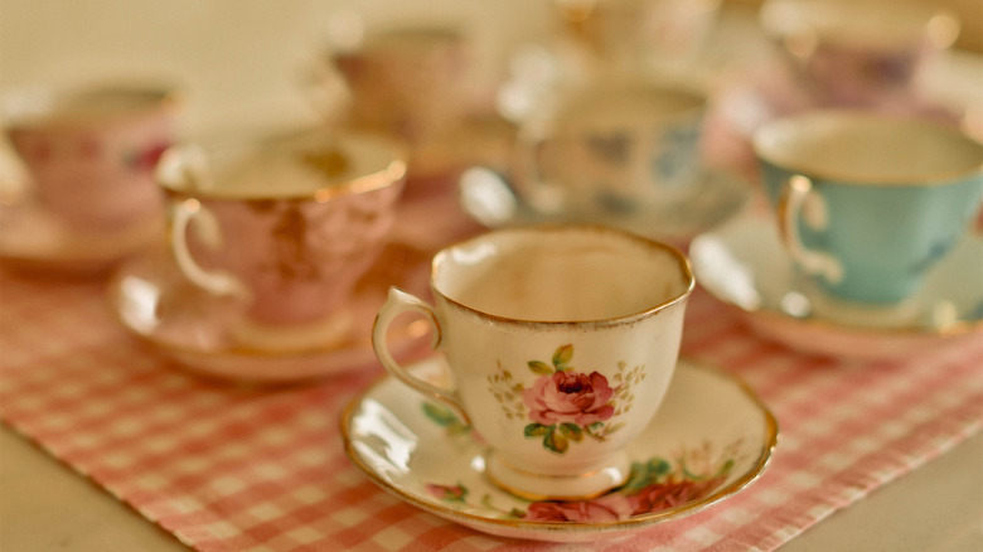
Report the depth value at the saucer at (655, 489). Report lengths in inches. Approximately 19.6 in
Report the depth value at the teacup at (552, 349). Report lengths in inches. Approximately 18.5 in
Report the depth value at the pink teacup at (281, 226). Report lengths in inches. Approximately 22.4 in
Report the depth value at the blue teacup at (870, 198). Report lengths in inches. Approximately 22.3 in
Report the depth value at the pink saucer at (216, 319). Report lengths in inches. Approximately 24.1 in
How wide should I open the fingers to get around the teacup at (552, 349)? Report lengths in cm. Approximately 9.1 cm
